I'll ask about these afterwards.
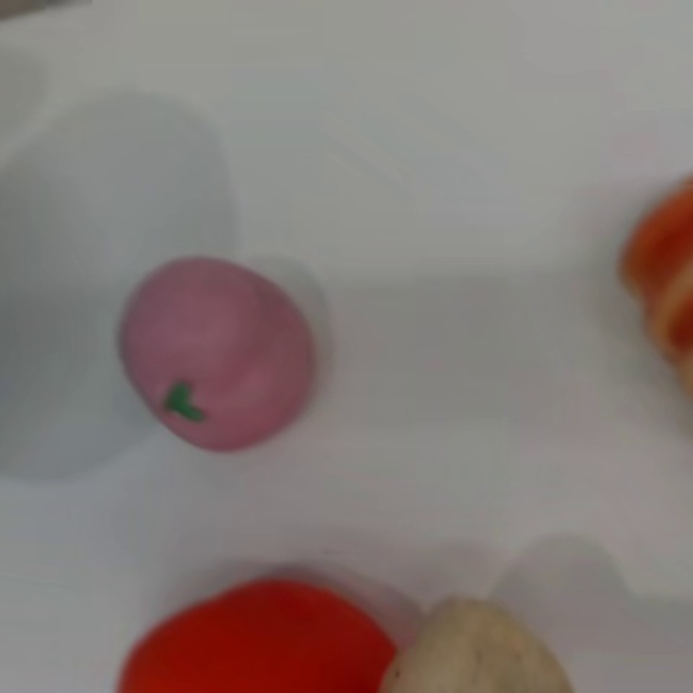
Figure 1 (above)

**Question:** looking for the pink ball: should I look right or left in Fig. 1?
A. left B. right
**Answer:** A. left

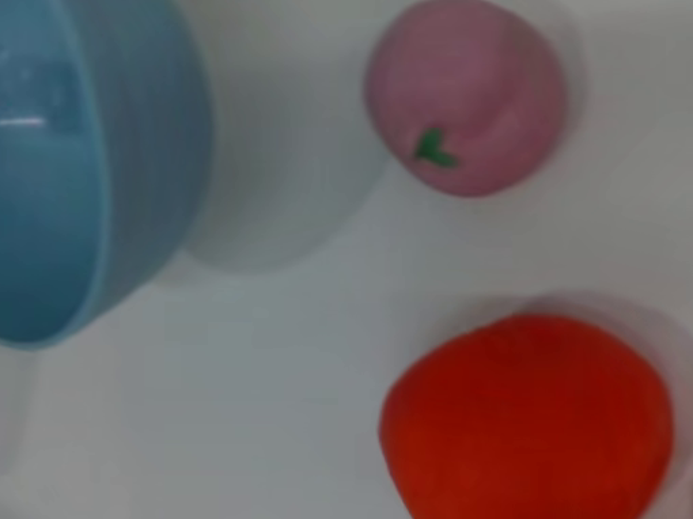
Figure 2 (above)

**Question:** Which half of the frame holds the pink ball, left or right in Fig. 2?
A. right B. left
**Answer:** A. right

